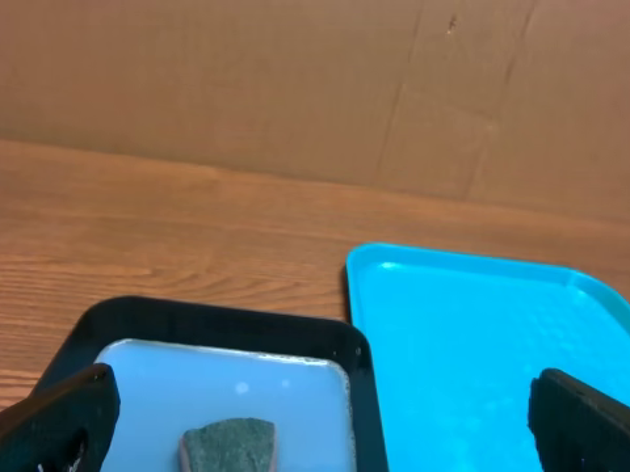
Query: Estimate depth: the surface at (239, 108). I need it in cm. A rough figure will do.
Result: 57 centimeters
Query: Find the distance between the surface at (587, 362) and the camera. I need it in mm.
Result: 365 millimeters
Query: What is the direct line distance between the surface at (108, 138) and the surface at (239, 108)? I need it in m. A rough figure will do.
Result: 0.18 meters
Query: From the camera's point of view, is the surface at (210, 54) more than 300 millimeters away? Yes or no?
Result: yes
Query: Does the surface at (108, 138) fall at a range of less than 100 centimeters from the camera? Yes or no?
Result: yes
